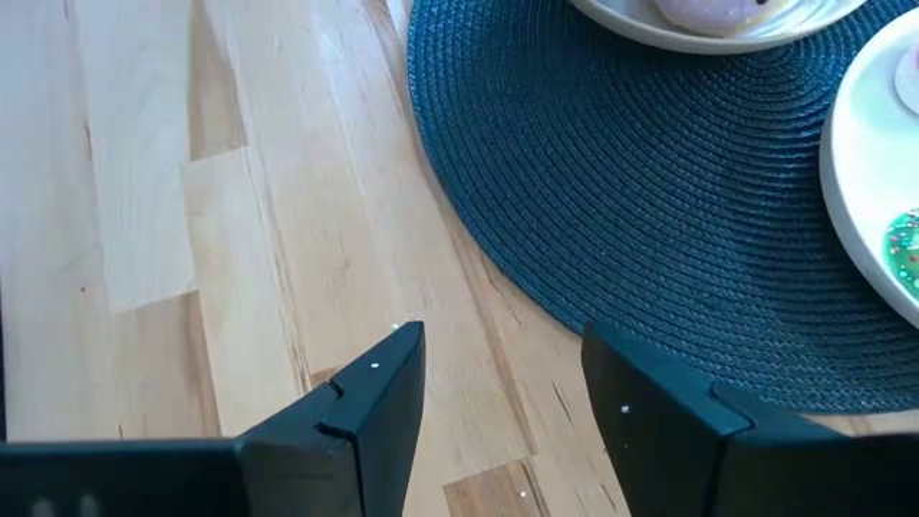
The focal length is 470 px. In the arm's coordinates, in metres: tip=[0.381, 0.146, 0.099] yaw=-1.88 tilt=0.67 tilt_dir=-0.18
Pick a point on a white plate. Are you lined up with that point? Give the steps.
White plate: at (869, 148)
Where the gripper would land if it went straight down: (513, 372)
Error right in the image ≈ 0.174 m
Error up in the image ≈ 0.103 m
Image right, in the arm's axes = (cos(yaw), sin(yaw)) = (cos(-1.88), sin(-1.88)) = (-0.304, -0.953)
Image up, in the arm's axes = (-sin(yaw), cos(yaw)) = (0.953, -0.304)
Move = error right · image right + error up · image up = 0.174 · (-0.304, -0.953) + 0.103 · (0.953, -0.304) = (0.045, -0.197) m
New position = tip + move = (0.381, 0.146) + (0.045, -0.197) = (0.426, -0.051) m
Length of the move = √(0.045² + (-0.197)²) = 0.202 m
Lined up (within 0.02 m)? 0.202 ≥ 0.02, so no
